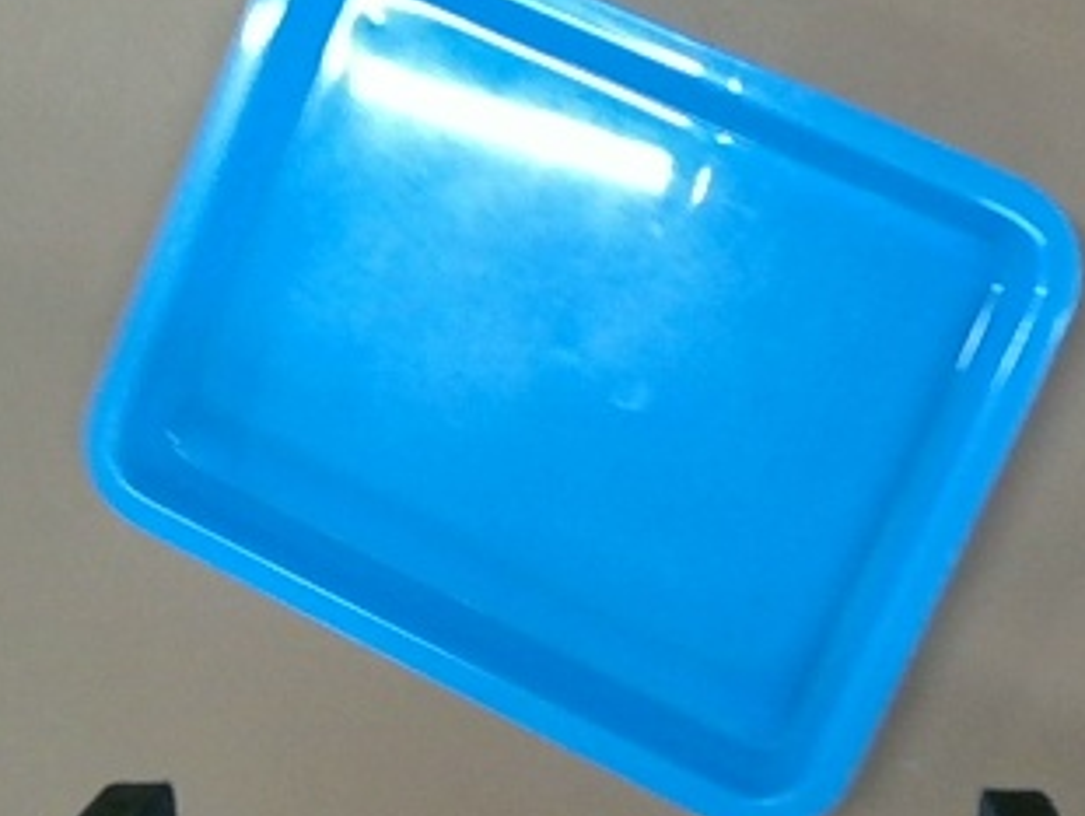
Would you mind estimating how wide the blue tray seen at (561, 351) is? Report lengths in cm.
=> 33.3
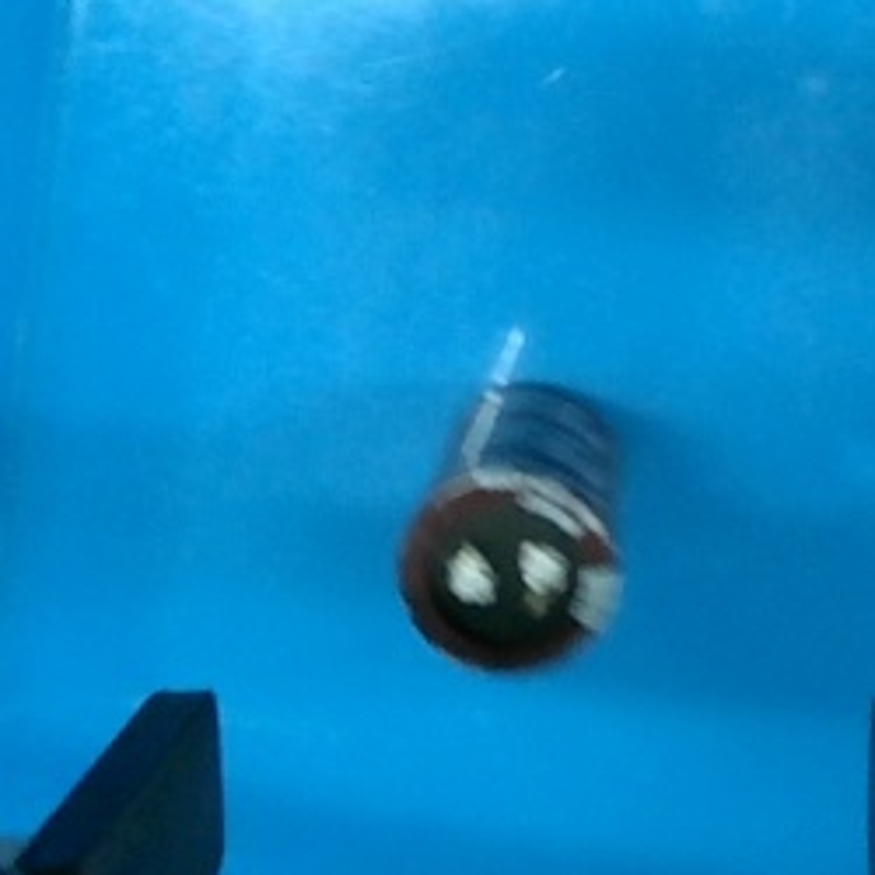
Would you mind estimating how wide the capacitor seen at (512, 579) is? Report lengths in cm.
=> 2.8
